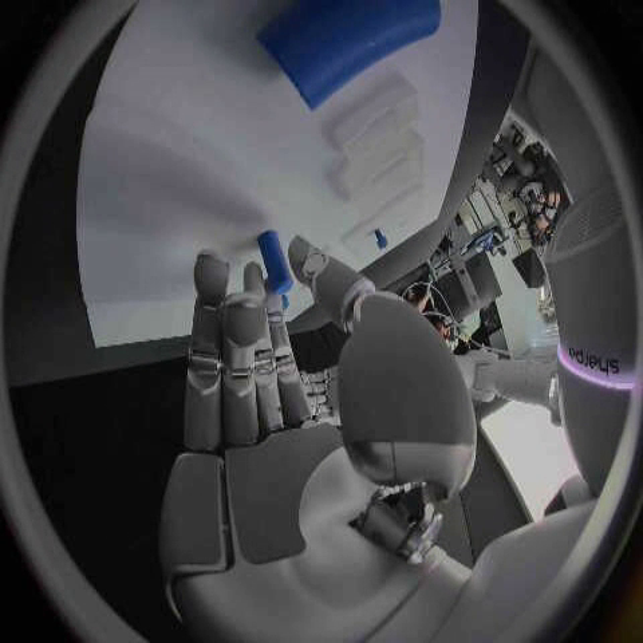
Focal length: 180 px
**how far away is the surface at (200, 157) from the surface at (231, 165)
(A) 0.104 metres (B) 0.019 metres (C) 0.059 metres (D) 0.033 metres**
(B) 0.019 metres

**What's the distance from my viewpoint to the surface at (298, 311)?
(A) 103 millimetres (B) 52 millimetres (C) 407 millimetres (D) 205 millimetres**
(C) 407 millimetres

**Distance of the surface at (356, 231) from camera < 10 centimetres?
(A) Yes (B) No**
(B) No

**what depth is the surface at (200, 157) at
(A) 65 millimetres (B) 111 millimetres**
(A) 65 millimetres

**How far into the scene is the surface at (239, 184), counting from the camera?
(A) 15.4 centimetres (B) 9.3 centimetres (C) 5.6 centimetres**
(B) 9.3 centimetres

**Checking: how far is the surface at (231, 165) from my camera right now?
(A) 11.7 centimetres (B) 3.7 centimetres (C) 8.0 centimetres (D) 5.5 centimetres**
(C) 8.0 centimetres

